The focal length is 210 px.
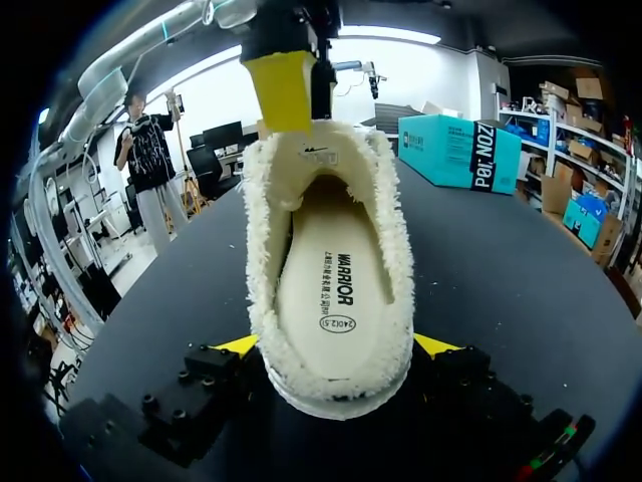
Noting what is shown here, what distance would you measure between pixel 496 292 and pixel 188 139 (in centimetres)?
372.0

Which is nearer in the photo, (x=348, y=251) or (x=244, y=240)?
(x=348, y=251)

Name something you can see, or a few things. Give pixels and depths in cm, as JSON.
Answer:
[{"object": "tongue", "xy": [316, 162], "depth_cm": 12.5}, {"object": "insole", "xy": [336, 286], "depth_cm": 10.6}, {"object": "shoe", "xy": [331, 393], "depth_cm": 5.7}]

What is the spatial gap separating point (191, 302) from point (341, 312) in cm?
13.7

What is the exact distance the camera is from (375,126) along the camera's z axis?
2576 millimetres

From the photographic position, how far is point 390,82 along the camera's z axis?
233.6 cm

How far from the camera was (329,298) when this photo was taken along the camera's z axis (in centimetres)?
10.0

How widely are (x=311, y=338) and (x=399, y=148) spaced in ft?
2.21

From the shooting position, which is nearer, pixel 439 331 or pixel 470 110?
pixel 439 331

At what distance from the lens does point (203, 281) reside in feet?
0.56

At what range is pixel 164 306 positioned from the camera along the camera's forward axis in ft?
0.47

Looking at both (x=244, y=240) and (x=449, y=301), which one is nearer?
(x=449, y=301)

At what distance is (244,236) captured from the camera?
238 millimetres

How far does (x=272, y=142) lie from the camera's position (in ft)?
0.32

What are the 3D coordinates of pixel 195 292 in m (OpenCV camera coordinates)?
(-0.125, 0.033, 0.157)

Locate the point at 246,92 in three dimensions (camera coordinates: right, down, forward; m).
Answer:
(-1.402, -2.588, 2.382)

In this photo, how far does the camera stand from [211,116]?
96.94 inches

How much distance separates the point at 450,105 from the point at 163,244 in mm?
4229
